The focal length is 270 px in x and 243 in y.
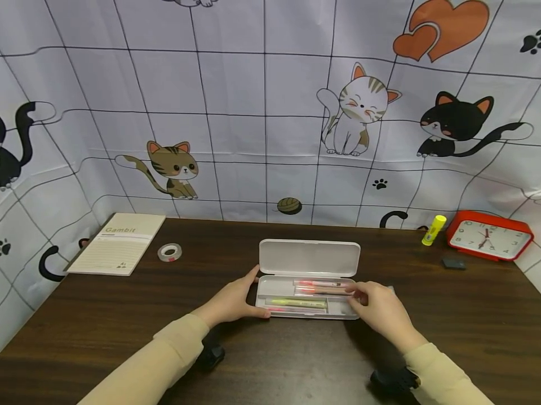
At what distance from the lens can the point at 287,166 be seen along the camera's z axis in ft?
2.05

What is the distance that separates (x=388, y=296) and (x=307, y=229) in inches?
12.67

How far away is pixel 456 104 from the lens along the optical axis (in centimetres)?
46.9

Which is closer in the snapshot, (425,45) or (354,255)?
(425,45)

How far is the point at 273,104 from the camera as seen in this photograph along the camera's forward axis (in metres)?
0.53

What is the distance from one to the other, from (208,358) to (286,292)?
0.612 ft

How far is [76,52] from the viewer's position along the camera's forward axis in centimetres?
50.1

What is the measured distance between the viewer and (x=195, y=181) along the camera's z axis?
661 millimetres

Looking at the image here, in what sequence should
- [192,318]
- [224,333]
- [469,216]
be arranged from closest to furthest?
[192,318] → [224,333] → [469,216]

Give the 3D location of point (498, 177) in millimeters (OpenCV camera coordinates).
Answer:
(475, -57, 545)

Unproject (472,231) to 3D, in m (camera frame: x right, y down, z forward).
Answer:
(0.469, 0.075, 0.610)

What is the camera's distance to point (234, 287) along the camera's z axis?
481 millimetres

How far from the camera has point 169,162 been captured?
63.2cm

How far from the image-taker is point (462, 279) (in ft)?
1.86

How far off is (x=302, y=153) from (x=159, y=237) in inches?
16.38

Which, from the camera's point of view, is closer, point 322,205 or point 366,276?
point 366,276

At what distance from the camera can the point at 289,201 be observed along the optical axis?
26.70 inches

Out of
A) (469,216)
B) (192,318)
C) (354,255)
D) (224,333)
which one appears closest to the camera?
(192,318)

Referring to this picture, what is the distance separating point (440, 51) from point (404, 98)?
0.336ft

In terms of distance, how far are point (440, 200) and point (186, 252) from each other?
2.049 ft

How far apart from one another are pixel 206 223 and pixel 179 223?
71 mm

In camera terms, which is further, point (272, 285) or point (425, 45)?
point (272, 285)

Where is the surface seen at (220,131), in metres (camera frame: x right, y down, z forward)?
(-0.104, -0.165, 0.572)
